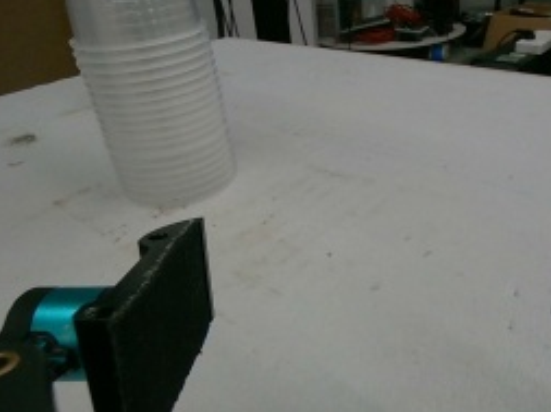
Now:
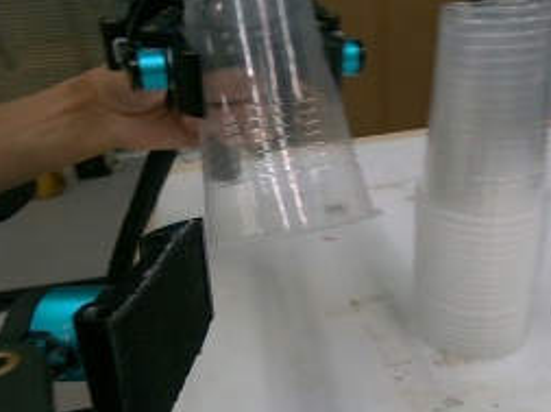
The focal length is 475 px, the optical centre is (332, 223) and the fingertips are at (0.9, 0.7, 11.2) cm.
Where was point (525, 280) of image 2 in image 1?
[216, 110]
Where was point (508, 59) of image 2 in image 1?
out of view
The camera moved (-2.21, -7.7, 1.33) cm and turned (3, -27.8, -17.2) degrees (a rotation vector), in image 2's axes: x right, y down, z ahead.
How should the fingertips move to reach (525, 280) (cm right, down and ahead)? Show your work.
Same point in image 1: (216, 110)
Lens distortion: small
With the camera's turn undone = (216, 110) rotated by (-3, 27.8, 17.2) degrees = (483, 140)
Shift in y = 140 − 280 = -140 px
Pixels from centre = 140 − 223 = -83 px
Depth = (focal length × move down − pixels from centre × move ahead) / shift = (475 × (-7.7) − (-83) × 1.33) / (-140) = (-3657.5 − (-110.39)) / (-140) = -3547.11 / (-140) = 25.3 cm
Right of the camera = (x − centre x) × depth / focal length = (525 − 332) × 25.3 / 475 = 10.3 cm
Down from the camera = (y − centre y) × depth / focal length = (280 − 223) × 25.3 / 475 = 3.0 cm
Offset = (right, down, depth) − fingertips = (10.3, 3.0, 25.3) − (0.9, 0.7, 11.2) = (9.4, 2.3, 14.1) cm
Between the fingers? no
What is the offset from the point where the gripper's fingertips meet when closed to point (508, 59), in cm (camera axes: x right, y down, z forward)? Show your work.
Same point in image 1: out of view, so can't triangulate
Estimated depth ≈ 20.2 cm
Right of the camera = (x − centre x) × depth / focal length = (508 − 332) × 20.2 / 475 = 7.5 cm
Down from the camera = (y − centre y) × depth / focal length = (59 − 223) × 20.2 / 475 = -7.0 cm
Offset = (right, down, depth) − fingertips = (7.5, -7.0, 20.2) − (0.9, 0.7, 11.2) = (6.6, -7.7, 9.0) cm
Between the fingers? no
